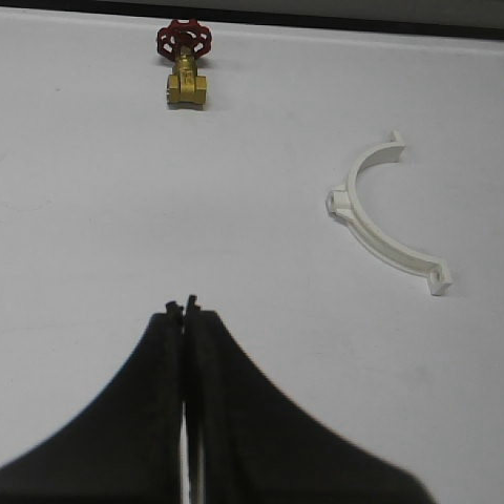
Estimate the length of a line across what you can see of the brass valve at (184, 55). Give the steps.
True size ≈ 7.4 cm
Opposite edges: (184, 22), (184, 101)
Size in pixels = 101 - 22 = 79 px
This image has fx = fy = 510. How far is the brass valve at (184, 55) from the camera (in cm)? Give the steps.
Distance from the camera = focal length * true size / size in pixels = 510 * 7.4 / 79 = 47.8 cm
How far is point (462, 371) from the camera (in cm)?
35.3
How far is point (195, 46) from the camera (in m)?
0.482
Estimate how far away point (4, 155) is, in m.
0.415
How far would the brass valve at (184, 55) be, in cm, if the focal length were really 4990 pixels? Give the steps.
Distance from the camera = focal length * true size / size in pixels = 4990 * 7.4 / 79 = 467.4 cm
